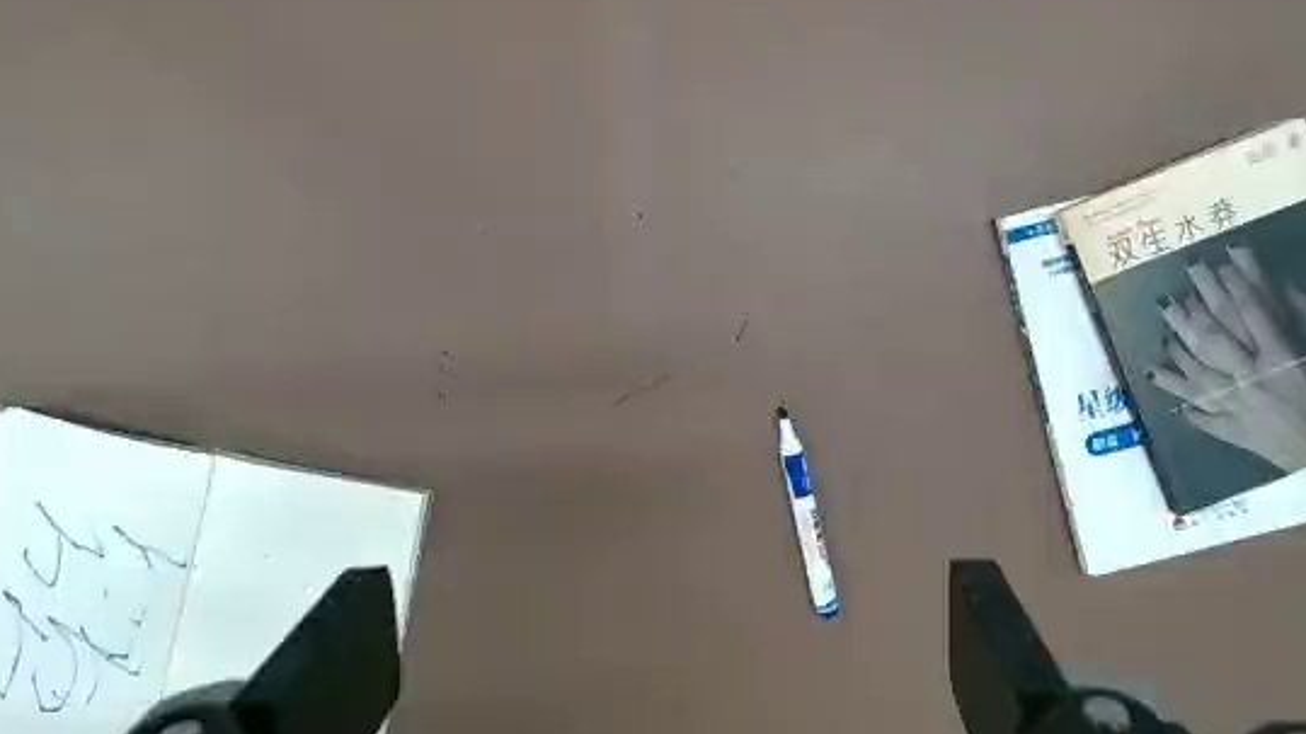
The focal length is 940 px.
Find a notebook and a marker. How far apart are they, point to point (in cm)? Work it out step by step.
Notebook: pixel (173, 587), depth ≈ 59.1 cm
Marker: pixel (803, 512), depth ≈ 59.9 cm
Offset across the image ≈ 40.3 cm
Depth offset = 59.9 − 59.1 = 0.8 cm
Straight-line distance = √(offset across the image² + depth offset²) = √(40.3² + 0.8²) = 40.3 cm
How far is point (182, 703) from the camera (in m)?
0.101
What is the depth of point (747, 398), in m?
0.611
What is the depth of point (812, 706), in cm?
60.6
